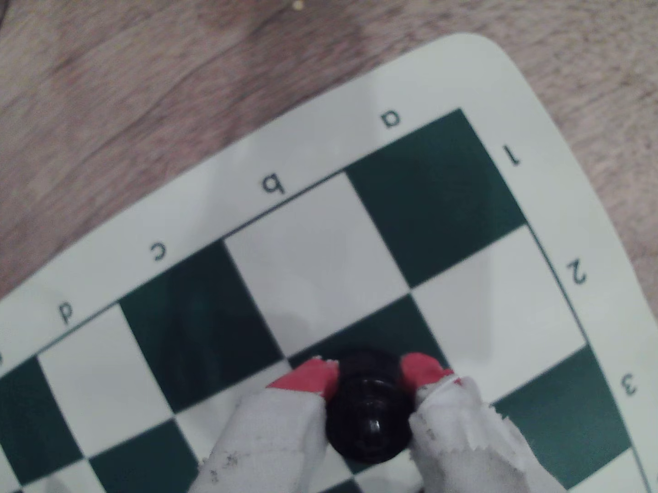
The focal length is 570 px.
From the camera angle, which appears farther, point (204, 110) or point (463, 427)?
point (204, 110)

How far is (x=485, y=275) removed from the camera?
0.145 m

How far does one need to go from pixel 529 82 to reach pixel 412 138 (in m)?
0.040

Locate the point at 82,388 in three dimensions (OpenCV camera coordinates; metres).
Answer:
(-0.076, 0.043, 0.153)

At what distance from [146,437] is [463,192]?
0.114 m

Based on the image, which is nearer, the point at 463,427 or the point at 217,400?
the point at 463,427

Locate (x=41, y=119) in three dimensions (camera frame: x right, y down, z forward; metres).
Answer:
(-0.100, -0.044, 0.166)

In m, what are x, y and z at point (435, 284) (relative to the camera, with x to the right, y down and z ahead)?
(0.028, 0.010, 0.146)

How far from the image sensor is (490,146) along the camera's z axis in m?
0.149

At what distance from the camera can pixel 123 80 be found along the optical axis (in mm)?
164

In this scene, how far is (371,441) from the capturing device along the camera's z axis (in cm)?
11.1

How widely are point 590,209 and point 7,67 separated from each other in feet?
0.686

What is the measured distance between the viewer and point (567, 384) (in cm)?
13.9

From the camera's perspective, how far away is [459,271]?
0.479 feet

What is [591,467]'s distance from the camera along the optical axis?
13.5cm

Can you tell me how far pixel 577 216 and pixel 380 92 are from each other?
0.066 m

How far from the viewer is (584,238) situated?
0.143m

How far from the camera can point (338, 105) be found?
15.5cm

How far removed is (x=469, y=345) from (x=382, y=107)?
7.0 centimetres

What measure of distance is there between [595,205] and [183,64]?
13.0 cm
